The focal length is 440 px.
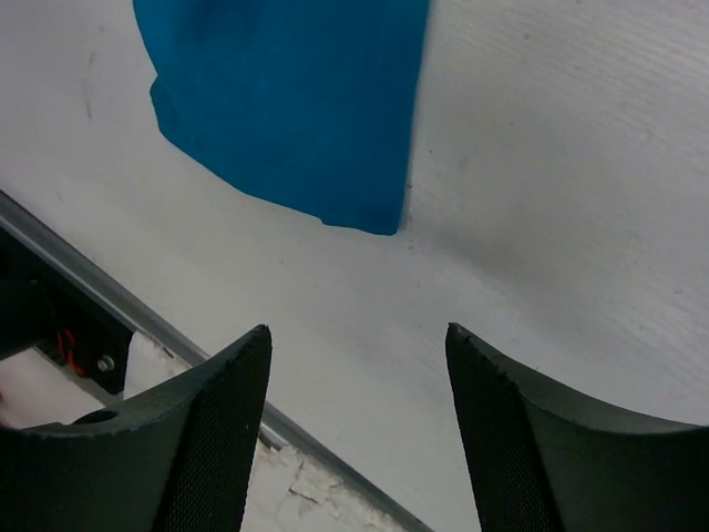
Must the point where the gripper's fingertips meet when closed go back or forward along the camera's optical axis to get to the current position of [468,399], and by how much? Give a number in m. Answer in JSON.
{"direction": "back", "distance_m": 0.025}

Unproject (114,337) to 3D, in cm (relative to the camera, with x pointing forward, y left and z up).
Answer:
(34.4, 19.8, -5.1)

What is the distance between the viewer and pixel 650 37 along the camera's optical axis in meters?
0.160

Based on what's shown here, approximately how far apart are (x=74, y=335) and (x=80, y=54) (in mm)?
219

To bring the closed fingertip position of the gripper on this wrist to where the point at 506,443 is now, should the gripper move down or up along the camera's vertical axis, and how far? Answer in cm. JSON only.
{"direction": "down", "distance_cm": 1.8}

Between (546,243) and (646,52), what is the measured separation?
81 mm

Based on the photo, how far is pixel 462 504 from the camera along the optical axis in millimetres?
265

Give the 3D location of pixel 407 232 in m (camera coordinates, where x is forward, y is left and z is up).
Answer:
(0.225, -0.022, 0.021)

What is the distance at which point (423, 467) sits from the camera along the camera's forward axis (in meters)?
0.269

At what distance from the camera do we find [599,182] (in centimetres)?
18.1

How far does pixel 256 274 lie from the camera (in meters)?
0.277

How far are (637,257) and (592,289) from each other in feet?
0.075

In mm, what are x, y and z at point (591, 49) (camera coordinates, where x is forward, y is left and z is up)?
(168, -89, 87)

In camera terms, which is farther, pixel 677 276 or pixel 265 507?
pixel 265 507

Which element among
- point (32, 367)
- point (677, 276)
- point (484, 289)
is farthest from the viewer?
point (32, 367)

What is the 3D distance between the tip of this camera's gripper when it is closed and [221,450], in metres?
0.065

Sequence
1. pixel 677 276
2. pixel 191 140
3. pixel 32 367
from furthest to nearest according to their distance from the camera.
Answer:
pixel 32 367 > pixel 191 140 > pixel 677 276

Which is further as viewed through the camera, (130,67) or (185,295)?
(185,295)

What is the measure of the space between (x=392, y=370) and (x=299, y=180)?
12.1 centimetres

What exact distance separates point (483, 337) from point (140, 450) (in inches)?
7.42

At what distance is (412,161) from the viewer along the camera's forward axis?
0.212m

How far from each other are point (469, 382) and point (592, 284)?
0.106 metres

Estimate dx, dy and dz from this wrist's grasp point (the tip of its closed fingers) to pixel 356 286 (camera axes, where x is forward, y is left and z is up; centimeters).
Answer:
(9.9, 0.3, 1.0)

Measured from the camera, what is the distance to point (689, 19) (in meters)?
0.154

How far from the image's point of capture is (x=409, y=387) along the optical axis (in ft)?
0.836

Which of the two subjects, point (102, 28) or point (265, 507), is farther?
point (265, 507)

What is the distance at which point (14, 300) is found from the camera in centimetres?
34.3
